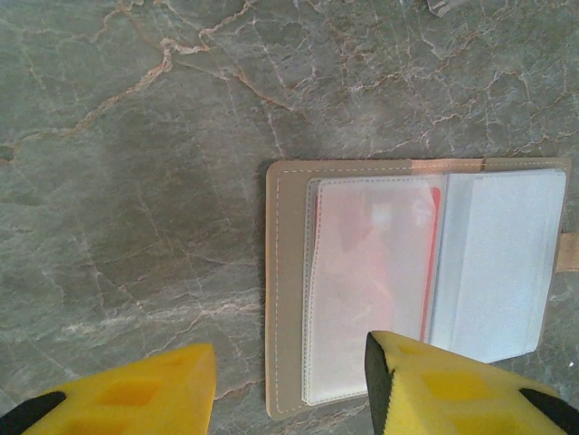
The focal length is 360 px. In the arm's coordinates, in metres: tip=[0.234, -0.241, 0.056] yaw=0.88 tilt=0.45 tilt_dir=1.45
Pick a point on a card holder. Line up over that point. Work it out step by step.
Card holder: pixel (288, 298)
Where the gripper would land: (245, 287)
Gap right in the image ≈ 0.015 m
Gap up in the image ≈ -0.004 m
Image right, in the arm's axes = (cos(yaw), sin(yaw)) = (cos(0.88), sin(0.88)) = (0.637, 0.771)
Image up, in the arm's axes = (-sin(yaw), cos(yaw)) = (-0.771, 0.637)
Move = gap right * image right + gap up * image up = 0.015 * (0.637, 0.771) + (-0.004) * (-0.771, 0.637) = (0.013, 0.009) m
Goal = tip + move = (0.234, -0.241) + (0.013, 0.009) = (0.247, -0.232) m
Distance to move = sqrt(0.013^2 + 0.009^2) = 0.016 m
Already lined up (within 0.02 m)? 0.016 < 0.02, so yes
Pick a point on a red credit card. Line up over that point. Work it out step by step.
Red credit card: pixel (380, 263)
Where the gripper would land: (245, 287)
Gap right in the image ≈ 0.052 m
Gap up in the image ≈ 0.006 m
Image right, in the arm's axes = (cos(yaw), sin(yaw)) = (cos(0.88), sin(0.88)) = (0.637, 0.771)
Image up, in the arm's axes = (-sin(yaw), cos(yaw)) = (-0.771, 0.637)
Move = gap right * image right + gap up * image up = 0.052 * (0.637, 0.771) + 0.006 * (-0.771, 0.637) = (0.028, 0.044) m
Goal = tip + move = (0.234, -0.241) + (0.028, 0.044) = (0.262, -0.197) m
Distance to move = sqrt(0.028^2 + 0.044^2) = 0.052 m
Already lined up (within 0.02 m)? 0.052 >= 0.02, so no
